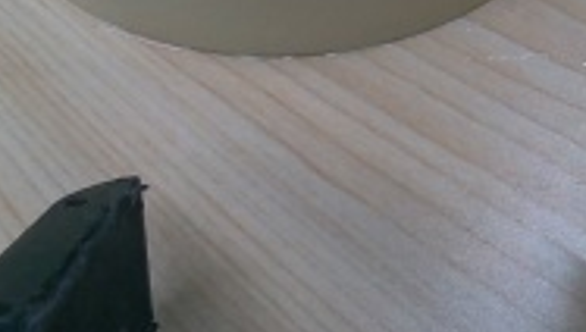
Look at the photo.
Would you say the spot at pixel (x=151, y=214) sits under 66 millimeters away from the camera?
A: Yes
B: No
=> B
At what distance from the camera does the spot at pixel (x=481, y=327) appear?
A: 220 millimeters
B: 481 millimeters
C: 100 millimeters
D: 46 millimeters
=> C
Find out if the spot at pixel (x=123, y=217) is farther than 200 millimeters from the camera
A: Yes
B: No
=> B
